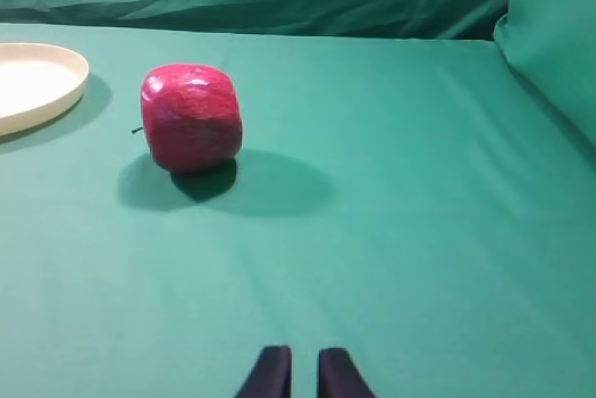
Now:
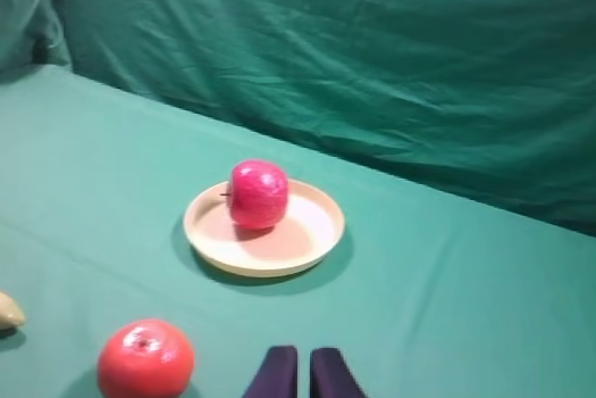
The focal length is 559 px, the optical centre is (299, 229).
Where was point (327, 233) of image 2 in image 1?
[69, 80]
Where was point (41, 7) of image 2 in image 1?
out of view
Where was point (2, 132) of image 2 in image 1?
out of view
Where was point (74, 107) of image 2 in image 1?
out of view
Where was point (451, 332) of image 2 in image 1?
hidden
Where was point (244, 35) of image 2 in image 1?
out of view
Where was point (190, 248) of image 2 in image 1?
out of view
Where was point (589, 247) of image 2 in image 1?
[359, 43]
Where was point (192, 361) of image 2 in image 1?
out of view
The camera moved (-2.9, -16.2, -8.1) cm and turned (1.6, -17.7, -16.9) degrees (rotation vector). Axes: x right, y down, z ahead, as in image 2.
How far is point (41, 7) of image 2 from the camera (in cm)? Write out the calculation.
Match in image 1: out of view, so can't triangulate
Estimated depth ≈ 97.3 cm
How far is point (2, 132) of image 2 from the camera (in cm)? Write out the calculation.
Match in image 1: out of view, so can't triangulate
Estimated depth ≈ 83.0 cm
